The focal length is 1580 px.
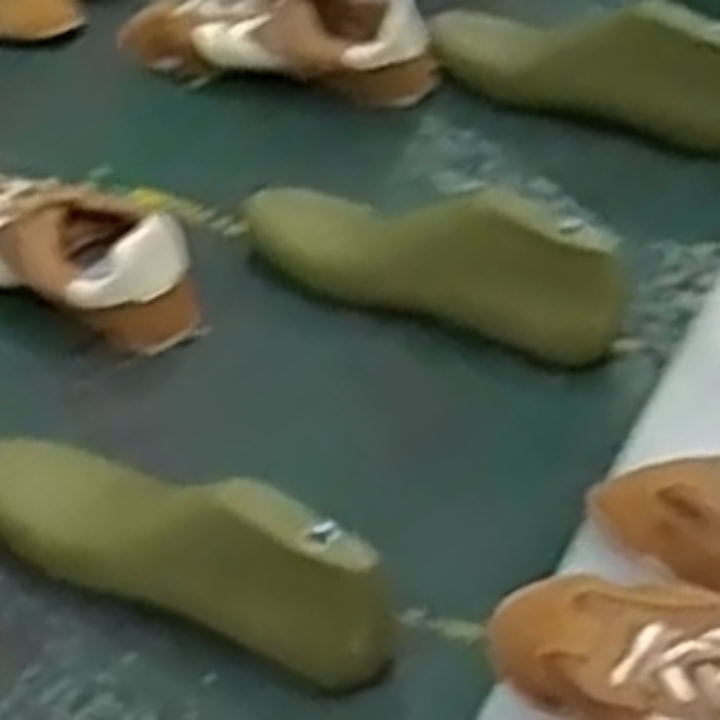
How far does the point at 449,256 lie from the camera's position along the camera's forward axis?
3.144 feet

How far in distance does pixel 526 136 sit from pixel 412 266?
28.7 cm

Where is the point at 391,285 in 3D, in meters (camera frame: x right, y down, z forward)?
(0.018, -0.045, 0.979)

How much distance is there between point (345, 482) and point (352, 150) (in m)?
0.400

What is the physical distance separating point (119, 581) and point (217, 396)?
167mm

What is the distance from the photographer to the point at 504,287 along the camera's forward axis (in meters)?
0.954

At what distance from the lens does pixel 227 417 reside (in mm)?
910

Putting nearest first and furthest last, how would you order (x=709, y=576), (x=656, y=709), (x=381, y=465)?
(x=656, y=709)
(x=709, y=576)
(x=381, y=465)

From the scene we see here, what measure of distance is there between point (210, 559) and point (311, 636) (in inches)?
2.48

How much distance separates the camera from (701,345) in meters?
0.946

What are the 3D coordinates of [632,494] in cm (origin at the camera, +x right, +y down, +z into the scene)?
(13.2, 6.7, 79.3)

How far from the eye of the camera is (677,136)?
3.999 ft

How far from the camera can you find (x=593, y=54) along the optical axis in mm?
1200

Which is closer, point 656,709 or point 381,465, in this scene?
point 656,709

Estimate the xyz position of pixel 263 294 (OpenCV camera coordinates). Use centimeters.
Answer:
(-6.3, -4.2, 103.6)

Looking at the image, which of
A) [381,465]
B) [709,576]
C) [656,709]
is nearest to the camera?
[656,709]

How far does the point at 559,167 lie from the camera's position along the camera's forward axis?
1.226m

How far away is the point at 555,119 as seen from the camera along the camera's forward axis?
1220 mm

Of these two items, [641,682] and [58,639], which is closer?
[641,682]

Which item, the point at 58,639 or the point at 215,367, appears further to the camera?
the point at 215,367

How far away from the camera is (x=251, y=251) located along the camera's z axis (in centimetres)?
104.1

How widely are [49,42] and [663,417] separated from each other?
0.628 m

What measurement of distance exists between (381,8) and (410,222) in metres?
0.292
